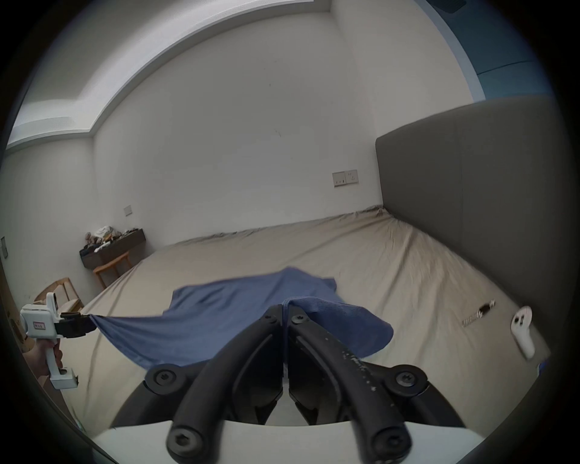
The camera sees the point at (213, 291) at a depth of 21.2 in.
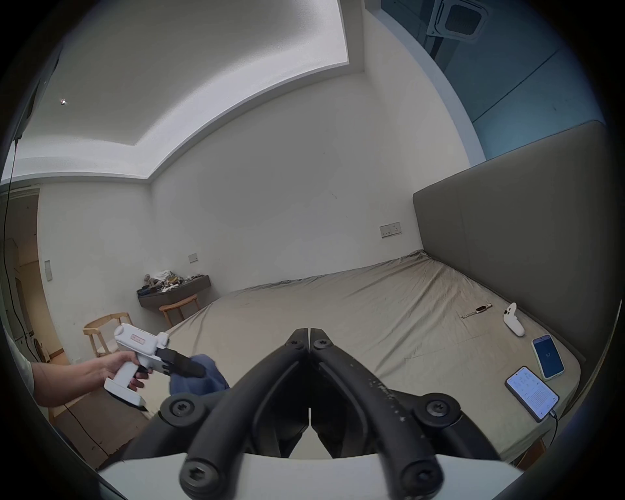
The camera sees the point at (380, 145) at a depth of 53.1 in.
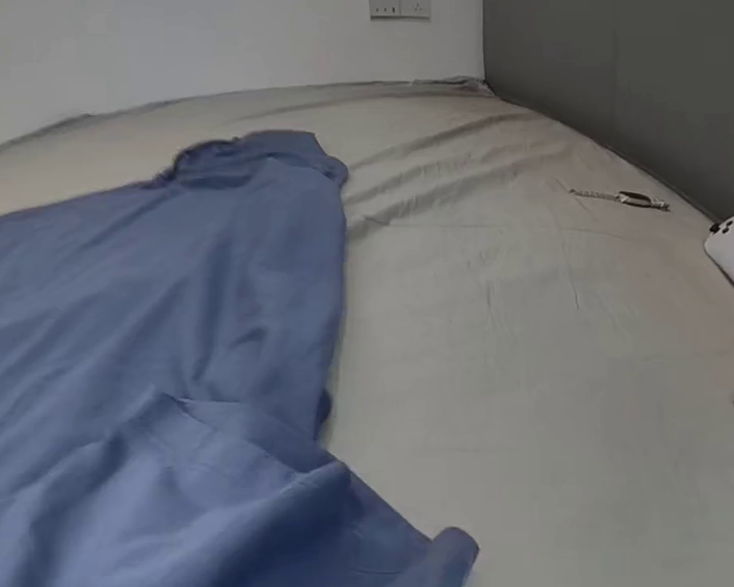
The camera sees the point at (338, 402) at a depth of 8.2 in.
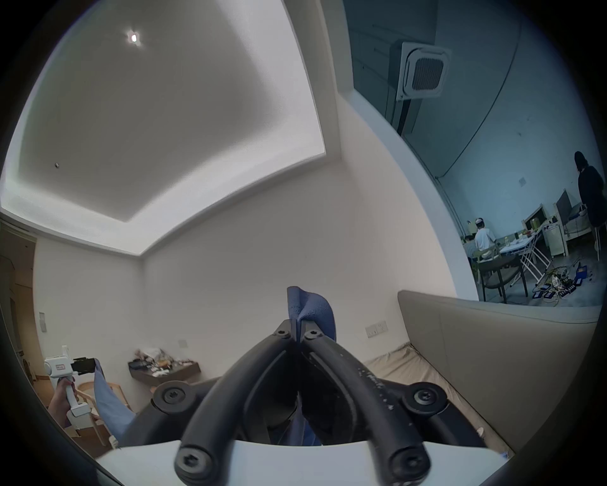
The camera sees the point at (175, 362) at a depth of 59.7 in.
